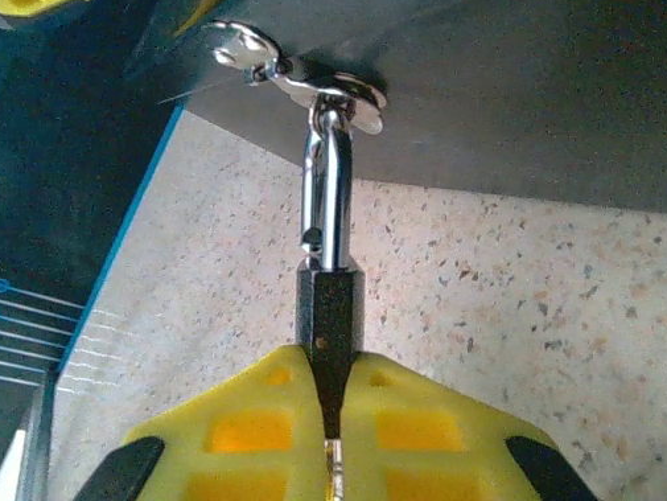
Gripper aimed at the padlock at pixel column 330, row 309, within 0.035 meters?
Yes

